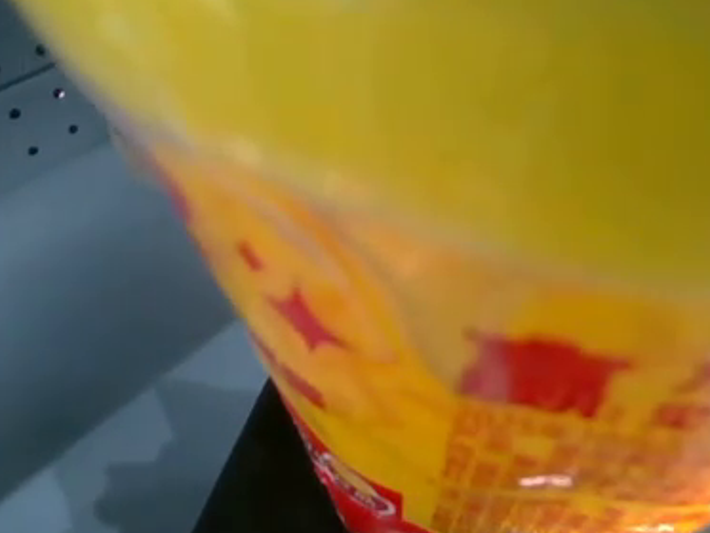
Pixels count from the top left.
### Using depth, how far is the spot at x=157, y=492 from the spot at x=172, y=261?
11.9 centimeters.

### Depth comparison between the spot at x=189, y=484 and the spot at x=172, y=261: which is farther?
The spot at x=172, y=261.

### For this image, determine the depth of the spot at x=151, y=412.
27.2 centimeters.

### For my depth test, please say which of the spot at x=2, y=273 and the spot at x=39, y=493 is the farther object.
The spot at x=2, y=273.

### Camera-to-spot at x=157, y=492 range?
25.1 centimeters.

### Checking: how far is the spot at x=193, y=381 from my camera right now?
28.2 centimeters.

